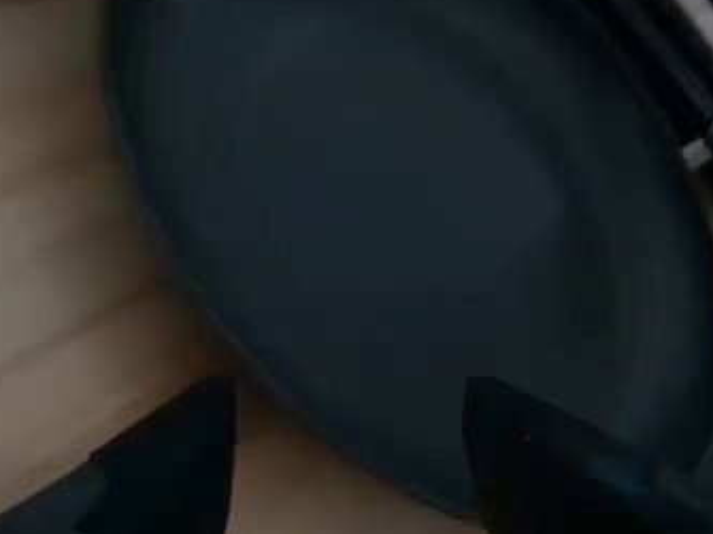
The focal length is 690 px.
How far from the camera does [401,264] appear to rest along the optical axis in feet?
0.748

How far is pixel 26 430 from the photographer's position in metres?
0.146

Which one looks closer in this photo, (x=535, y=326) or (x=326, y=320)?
(x=326, y=320)

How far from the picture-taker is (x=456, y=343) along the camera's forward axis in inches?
8.85

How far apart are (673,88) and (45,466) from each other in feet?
1.264

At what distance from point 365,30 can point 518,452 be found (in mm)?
214

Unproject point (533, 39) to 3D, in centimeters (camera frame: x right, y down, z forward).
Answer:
(7.8, -10.1, 31.7)

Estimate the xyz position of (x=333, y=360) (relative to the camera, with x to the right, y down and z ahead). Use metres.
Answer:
(-0.007, 0.026, 0.194)

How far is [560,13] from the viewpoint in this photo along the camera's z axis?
31.3 centimetres

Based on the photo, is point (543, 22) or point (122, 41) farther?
point (543, 22)

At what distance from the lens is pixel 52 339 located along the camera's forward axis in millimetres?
157

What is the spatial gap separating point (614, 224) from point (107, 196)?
0.700 feet

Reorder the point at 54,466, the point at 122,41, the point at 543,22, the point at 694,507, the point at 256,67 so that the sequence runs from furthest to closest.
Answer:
the point at 543,22 → the point at 256,67 → the point at 122,41 → the point at 54,466 → the point at 694,507

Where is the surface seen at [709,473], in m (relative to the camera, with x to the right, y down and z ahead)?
(0.132, 0.078, 0.267)

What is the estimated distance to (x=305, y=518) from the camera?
0.173 metres

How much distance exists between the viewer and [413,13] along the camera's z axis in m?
0.284

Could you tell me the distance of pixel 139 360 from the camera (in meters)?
0.167

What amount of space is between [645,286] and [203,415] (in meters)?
0.247

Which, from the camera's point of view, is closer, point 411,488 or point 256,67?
point 411,488

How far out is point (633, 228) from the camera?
305 mm

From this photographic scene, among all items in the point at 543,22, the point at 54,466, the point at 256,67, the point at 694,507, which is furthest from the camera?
the point at 543,22

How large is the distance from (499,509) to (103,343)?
0.108 metres
